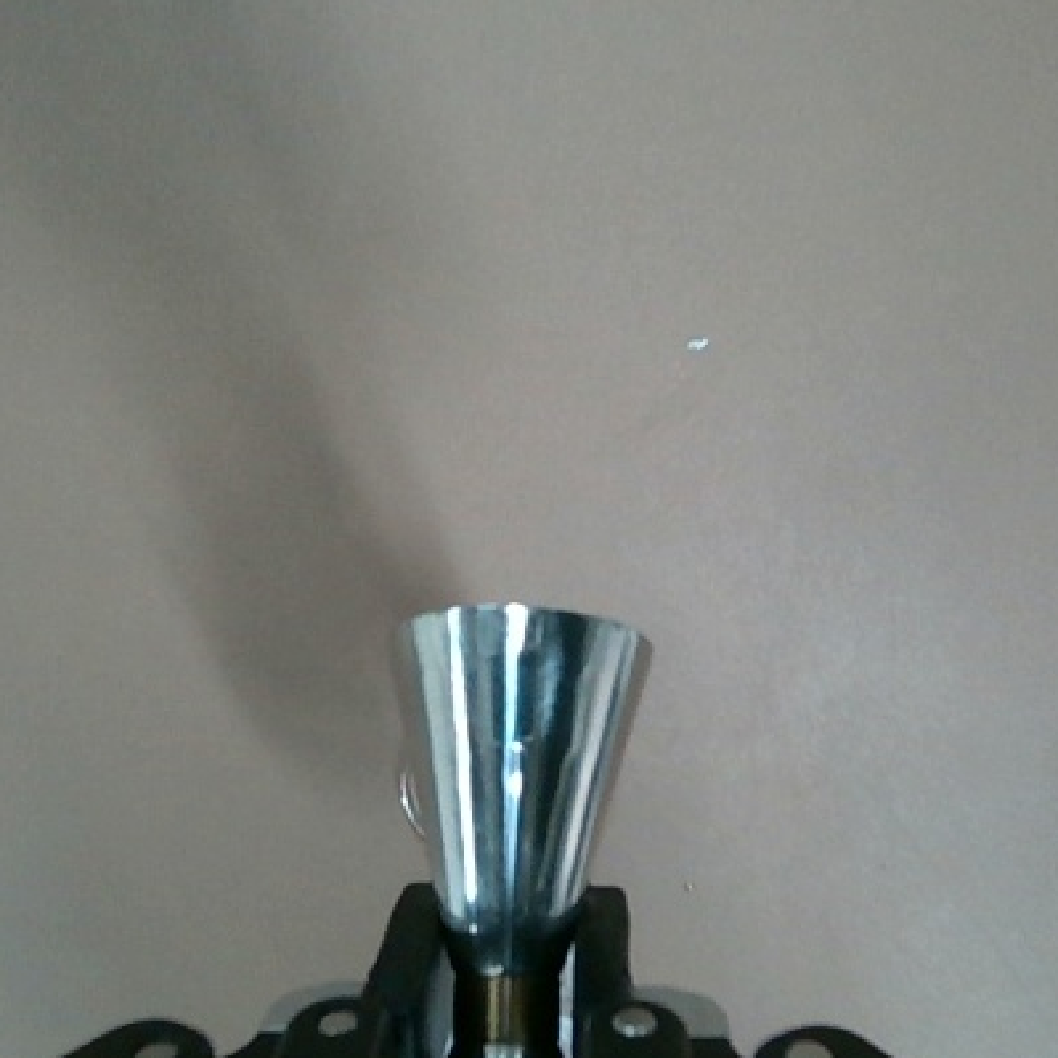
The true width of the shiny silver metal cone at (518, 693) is 29 millimetres.
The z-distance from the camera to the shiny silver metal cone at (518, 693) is 143 millimetres.
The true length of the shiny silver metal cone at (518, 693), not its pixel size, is 46 millimetres.
